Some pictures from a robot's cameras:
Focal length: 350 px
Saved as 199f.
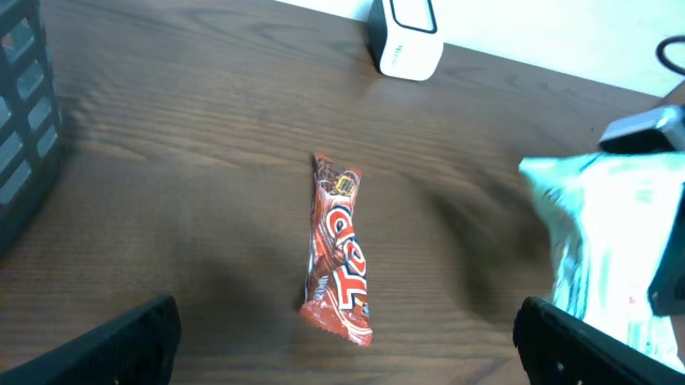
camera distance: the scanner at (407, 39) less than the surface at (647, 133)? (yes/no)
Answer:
No
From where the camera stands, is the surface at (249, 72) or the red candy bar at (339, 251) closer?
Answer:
The red candy bar at (339, 251) is closer.
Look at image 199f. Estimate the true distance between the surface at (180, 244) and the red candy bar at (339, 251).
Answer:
4.6 in
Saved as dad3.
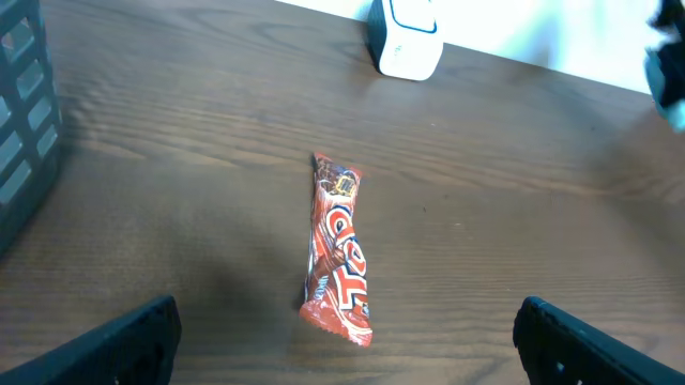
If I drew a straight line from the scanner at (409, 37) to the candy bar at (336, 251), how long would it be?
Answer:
Approximately 12.9 in.
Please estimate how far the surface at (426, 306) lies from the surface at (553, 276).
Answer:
Approximately 6.5 in.
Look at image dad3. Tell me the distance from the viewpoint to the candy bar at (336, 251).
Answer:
Looks like 10.3 in.
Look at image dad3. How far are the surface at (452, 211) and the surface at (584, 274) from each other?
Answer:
Roughly 6.4 in in a straight line.
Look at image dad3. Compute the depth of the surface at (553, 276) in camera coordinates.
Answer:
Around 14.1 in.
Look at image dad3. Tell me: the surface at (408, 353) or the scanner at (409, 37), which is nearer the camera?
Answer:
The closer one is the surface at (408, 353).
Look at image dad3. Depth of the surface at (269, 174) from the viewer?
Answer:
12.7 in, roughly.
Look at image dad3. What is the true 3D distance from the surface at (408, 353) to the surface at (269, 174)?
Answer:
Roughly 7.5 in in a straight line.
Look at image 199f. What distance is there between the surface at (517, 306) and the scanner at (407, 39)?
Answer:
~13.6 in
